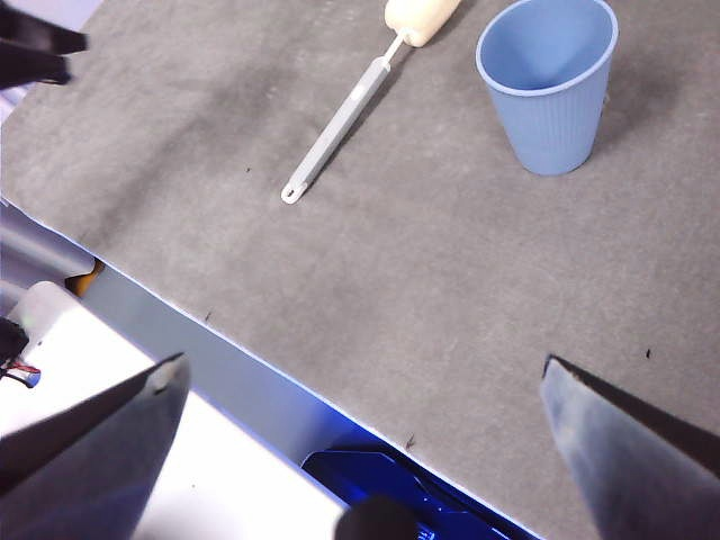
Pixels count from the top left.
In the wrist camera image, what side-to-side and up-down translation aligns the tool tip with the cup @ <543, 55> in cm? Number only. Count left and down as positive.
[-12.2, -8.2]
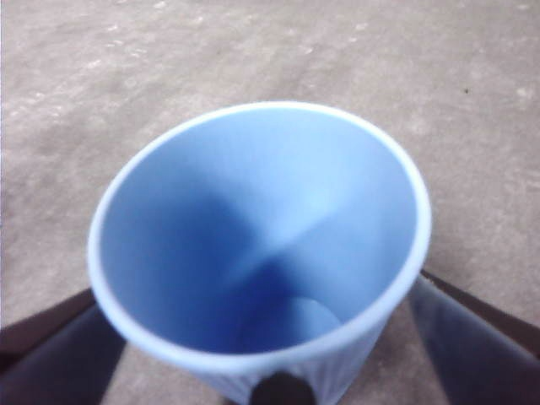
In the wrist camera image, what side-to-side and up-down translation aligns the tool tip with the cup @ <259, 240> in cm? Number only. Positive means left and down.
[0.7, -0.3]
